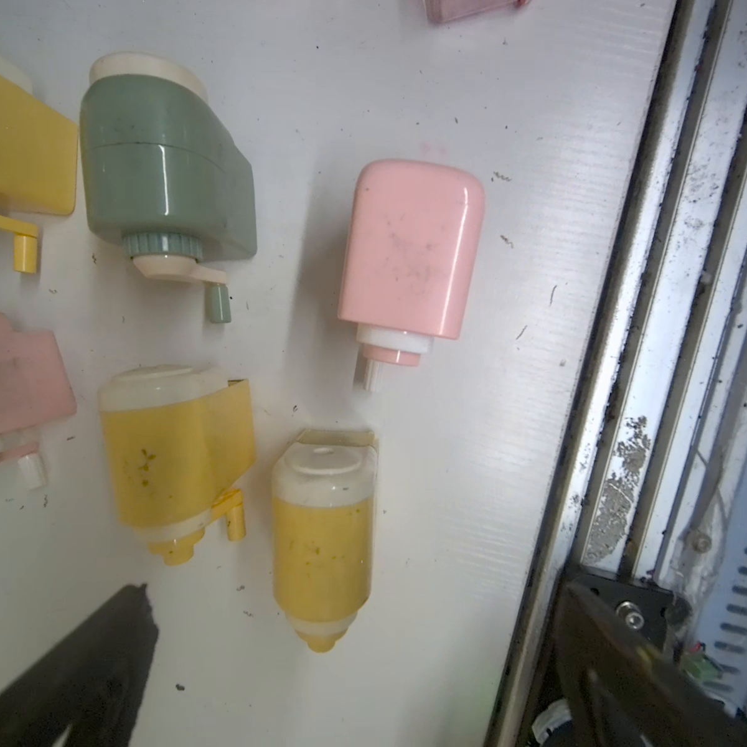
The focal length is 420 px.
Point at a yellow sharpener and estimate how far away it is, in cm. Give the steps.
Pixel: (320, 536)
Edges: (273, 537), (372, 543)
Size in the image = √((372 − 273)² + (543 − 537)²) = 99 px
Real size ≈ 4.2 cm
Depth = focal length × real size ÷ size in the image = 420 × 4.2 ÷ 99 = 17.8 cm
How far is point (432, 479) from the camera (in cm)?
25.0
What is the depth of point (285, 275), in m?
0.246
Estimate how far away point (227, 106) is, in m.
0.240
